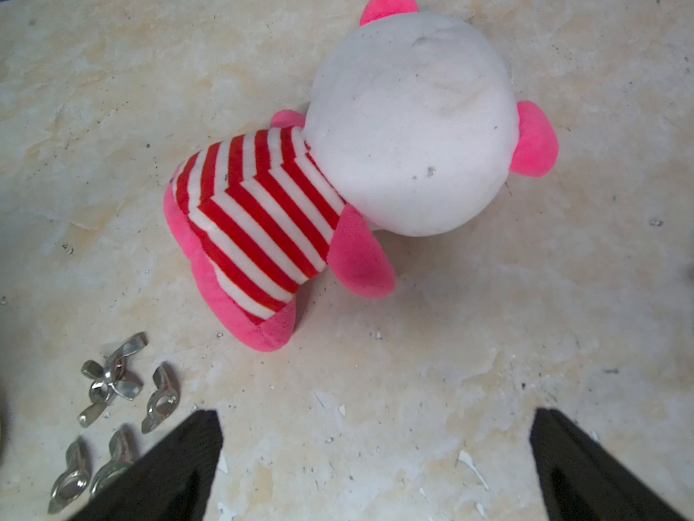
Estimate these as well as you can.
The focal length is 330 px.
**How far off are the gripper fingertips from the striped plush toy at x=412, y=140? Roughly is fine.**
4 in

